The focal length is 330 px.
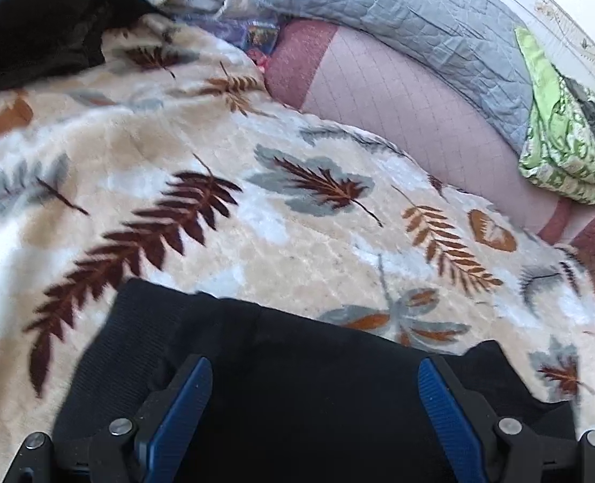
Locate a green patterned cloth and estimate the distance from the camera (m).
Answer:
(580, 152), 0.435 m

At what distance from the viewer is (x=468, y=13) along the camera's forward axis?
1.569 feet

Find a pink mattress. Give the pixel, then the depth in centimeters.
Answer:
[398,104], 55.2 centimeters

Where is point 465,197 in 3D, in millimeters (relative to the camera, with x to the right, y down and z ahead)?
(316, -88, 562)

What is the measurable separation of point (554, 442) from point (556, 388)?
13.26 inches

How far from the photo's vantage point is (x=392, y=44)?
522mm

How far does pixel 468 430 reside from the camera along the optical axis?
0.208 feet

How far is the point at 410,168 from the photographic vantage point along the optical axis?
510mm

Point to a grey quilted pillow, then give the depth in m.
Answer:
(398,13), 0.461 m

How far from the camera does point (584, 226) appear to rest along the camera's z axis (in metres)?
0.620

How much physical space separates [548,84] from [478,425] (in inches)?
28.01

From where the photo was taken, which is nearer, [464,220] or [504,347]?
[504,347]

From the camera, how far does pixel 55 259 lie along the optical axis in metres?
0.163

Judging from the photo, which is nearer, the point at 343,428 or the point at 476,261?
the point at 343,428

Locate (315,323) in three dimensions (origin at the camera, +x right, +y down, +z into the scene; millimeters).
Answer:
(10, 45, 178)

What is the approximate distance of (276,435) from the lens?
0.131 meters

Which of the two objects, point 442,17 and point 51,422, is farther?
point 442,17

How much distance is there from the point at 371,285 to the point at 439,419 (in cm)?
18.6

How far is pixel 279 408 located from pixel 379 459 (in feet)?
0.197

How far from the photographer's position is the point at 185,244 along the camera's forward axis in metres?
0.222
